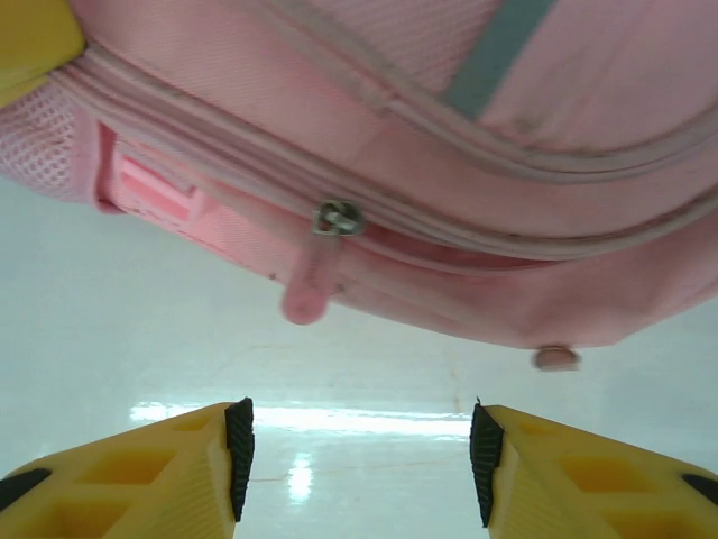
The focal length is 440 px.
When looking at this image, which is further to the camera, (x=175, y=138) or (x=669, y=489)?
(x=175, y=138)

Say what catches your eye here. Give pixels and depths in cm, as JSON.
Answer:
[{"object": "metal zip slider", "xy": [337, 217], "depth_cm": 11.8}]

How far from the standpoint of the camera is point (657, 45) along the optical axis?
0.10 m

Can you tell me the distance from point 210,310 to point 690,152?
0.19 m

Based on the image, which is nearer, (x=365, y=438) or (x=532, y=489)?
(x=532, y=489)

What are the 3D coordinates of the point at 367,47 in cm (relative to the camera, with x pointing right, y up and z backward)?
(0.2, 4.8, -9.5)

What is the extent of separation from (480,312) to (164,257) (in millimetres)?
149

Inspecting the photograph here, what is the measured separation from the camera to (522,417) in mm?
84

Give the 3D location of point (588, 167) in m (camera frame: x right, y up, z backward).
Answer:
(0.056, 0.025, -0.107)

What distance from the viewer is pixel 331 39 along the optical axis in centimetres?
9.5

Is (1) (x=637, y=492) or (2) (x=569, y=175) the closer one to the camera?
(1) (x=637, y=492)

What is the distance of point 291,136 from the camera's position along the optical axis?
114mm

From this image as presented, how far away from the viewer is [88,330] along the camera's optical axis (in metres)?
0.21

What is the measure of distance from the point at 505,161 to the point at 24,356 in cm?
23.3

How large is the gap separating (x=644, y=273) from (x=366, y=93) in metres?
0.10

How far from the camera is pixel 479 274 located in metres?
0.13

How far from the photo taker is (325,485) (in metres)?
0.22

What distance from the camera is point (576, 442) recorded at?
0.240ft
